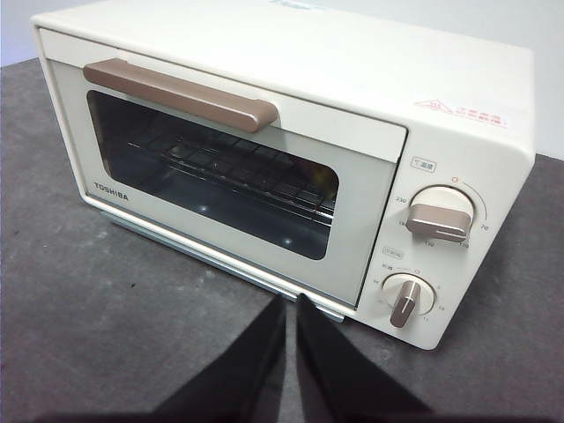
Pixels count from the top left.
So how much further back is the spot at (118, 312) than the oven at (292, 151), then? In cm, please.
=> 7.8
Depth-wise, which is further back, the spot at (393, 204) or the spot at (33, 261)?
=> spot at (33, 261)
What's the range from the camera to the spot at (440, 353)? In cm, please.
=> 33.8
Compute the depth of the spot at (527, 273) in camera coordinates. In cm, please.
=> 42.3
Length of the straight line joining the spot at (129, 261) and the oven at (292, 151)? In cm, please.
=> 22.1
